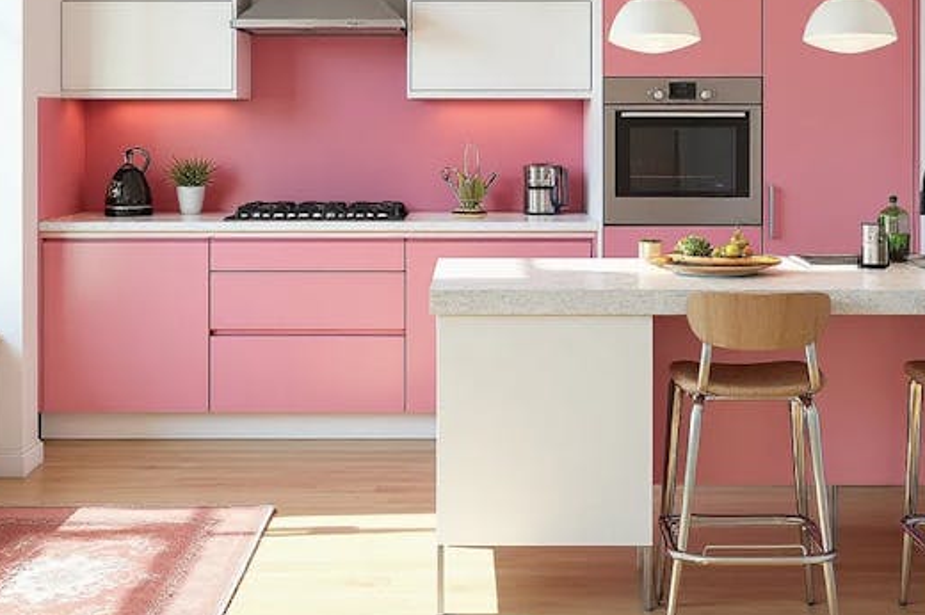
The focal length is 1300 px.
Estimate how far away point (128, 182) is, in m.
5.75
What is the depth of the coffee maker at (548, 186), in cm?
573.8
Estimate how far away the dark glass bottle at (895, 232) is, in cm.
412.5
